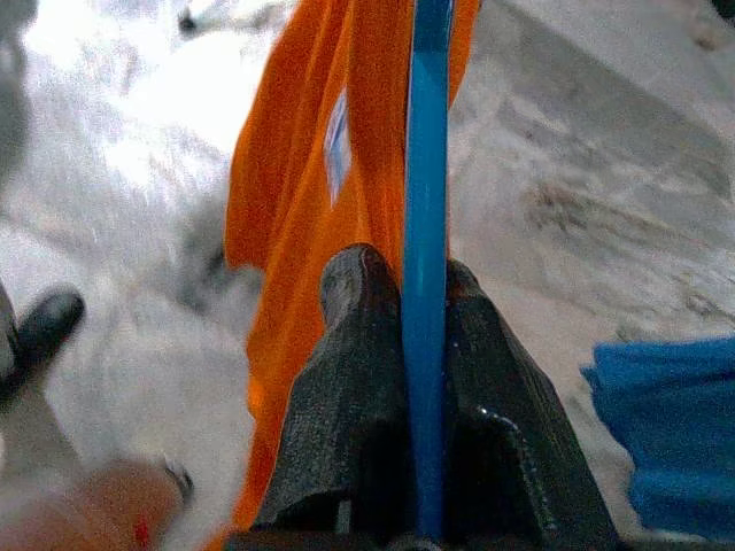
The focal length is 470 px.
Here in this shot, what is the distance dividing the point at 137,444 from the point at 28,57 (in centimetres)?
70.3

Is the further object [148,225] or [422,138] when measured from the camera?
[148,225]

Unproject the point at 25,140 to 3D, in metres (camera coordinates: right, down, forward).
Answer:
(-0.567, -0.215, 0.778)

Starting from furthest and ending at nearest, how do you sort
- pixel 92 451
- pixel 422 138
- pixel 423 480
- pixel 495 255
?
pixel 495 255, pixel 92 451, pixel 422 138, pixel 423 480

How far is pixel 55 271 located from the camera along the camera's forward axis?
0.717m

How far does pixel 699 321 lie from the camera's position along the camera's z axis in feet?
3.639

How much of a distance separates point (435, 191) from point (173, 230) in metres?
0.793

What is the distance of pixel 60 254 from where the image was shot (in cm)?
72.8

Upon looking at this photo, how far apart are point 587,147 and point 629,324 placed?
0.460 metres

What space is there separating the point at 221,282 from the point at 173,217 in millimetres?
142

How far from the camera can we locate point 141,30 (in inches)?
36.27

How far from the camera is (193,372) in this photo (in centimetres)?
72.5

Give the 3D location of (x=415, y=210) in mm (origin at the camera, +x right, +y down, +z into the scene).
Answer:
(8, -10, 78)

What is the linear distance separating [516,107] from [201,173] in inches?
30.45

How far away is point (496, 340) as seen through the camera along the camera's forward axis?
0.067 metres

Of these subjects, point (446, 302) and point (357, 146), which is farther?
point (357, 146)

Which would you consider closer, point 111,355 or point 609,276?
point 111,355

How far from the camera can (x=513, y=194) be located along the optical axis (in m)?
1.054

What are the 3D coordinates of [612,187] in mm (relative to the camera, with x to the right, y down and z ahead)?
(614, -207, 1168)

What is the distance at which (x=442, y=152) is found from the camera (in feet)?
0.272

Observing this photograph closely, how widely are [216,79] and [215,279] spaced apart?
42.3 centimetres

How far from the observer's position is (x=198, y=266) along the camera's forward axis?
0.784 metres

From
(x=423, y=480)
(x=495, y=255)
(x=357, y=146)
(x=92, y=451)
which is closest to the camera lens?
(x=423, y=480)
